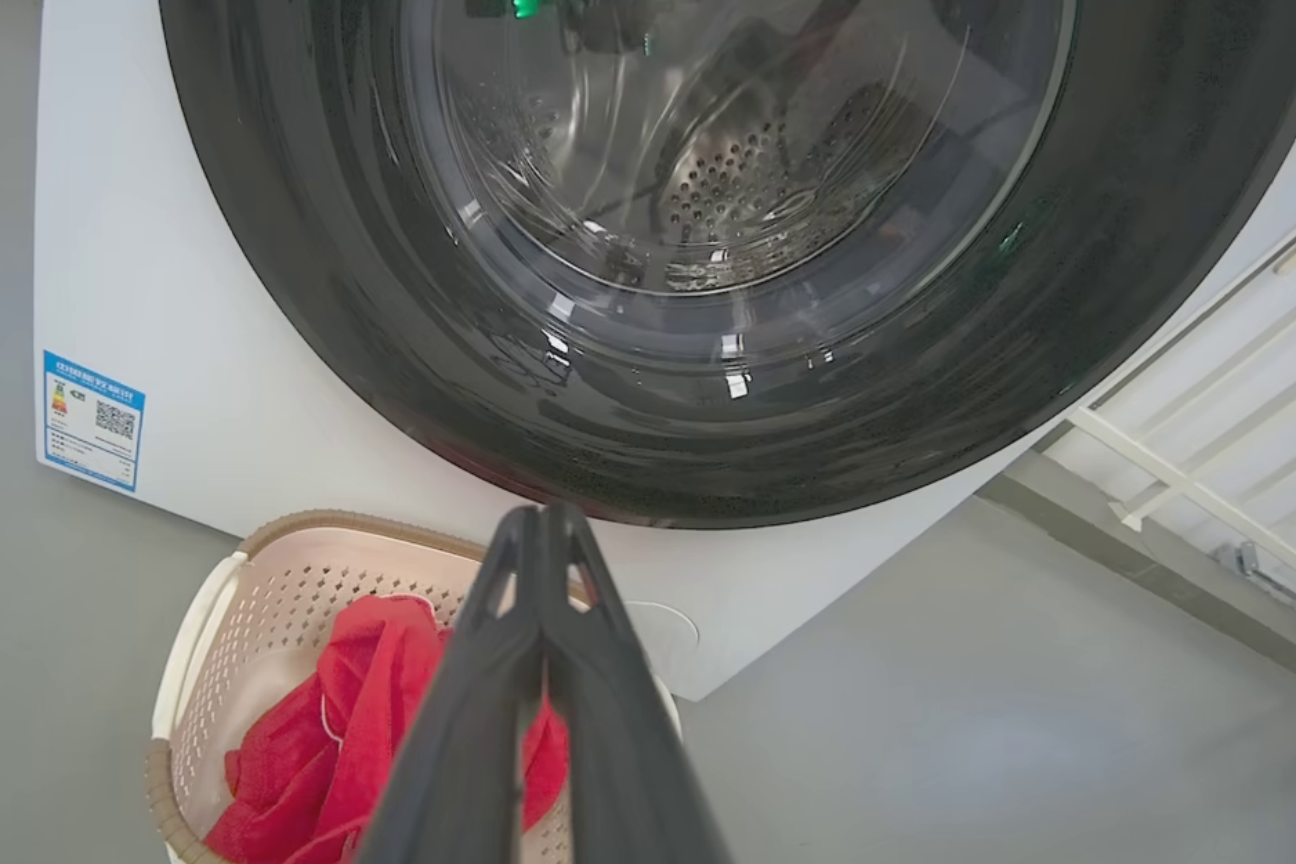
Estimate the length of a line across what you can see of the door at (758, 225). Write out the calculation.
Real size ~ 45.6 cm
Edge pixels: (228, 225), (1244, 225)
Size in pixels = 1244 - 228 = 1016 px
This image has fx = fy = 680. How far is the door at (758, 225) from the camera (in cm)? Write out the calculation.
Depth = focal length * real size / size in pixels = 680 * 45.6 / 1016 = 30.5 cm
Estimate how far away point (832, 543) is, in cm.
47.6
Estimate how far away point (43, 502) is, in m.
0.476
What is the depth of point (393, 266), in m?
0.337
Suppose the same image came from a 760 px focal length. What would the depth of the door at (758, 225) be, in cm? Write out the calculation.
Depth = focal length * real size / size in pixels = 760 * 45.6 / 1016 = 34.1 cm
